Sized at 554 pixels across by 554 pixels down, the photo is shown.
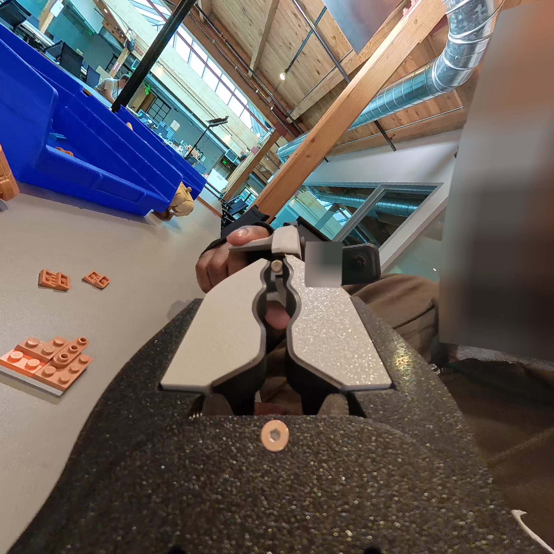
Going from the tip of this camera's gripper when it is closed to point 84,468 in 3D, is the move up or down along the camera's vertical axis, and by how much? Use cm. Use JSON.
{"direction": "down", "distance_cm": 4.9}

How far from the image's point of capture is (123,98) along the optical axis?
1.233 m

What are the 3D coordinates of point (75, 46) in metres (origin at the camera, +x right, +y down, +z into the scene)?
(-4.096, -4.676, 4.717)

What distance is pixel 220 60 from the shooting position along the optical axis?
4995mm

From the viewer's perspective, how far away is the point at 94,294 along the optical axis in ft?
0.647

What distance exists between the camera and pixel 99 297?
0.198 meters

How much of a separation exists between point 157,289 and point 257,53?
18.983ft

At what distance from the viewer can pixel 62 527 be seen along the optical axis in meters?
0.040

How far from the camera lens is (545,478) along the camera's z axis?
0.147 meters

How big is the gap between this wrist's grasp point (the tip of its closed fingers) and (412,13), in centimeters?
245.5

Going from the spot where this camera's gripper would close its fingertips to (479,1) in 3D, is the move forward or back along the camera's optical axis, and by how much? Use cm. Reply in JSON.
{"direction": "forward", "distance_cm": 114.5}

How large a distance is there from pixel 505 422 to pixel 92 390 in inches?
11.26

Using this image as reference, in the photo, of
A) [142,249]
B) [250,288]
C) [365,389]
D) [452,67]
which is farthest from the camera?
[452,67]

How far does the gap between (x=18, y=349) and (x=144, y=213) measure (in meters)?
0.344

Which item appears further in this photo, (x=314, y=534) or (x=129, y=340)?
(x=129, y=340)

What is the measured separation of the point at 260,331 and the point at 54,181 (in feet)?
1.107

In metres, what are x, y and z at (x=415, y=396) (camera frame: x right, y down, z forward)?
(0.036, 0.031, 0.061)

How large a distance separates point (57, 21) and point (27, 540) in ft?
25.593

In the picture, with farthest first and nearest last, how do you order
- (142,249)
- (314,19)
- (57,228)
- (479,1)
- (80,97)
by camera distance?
(314,19), (479,1), (80,97), (142,249), (57,228)

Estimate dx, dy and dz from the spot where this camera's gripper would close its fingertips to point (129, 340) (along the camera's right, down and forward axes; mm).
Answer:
(-117, 60, 41)

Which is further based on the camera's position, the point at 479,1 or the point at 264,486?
the point at 479,1

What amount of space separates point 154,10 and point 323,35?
12.659 ft

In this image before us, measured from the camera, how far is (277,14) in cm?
356.2

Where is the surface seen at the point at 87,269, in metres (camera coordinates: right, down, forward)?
(-0.176, -0.007, 0.216)

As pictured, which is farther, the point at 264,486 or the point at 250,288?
the point at 250,288

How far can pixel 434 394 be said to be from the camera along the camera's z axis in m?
0.061

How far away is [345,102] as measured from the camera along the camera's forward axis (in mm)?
1681
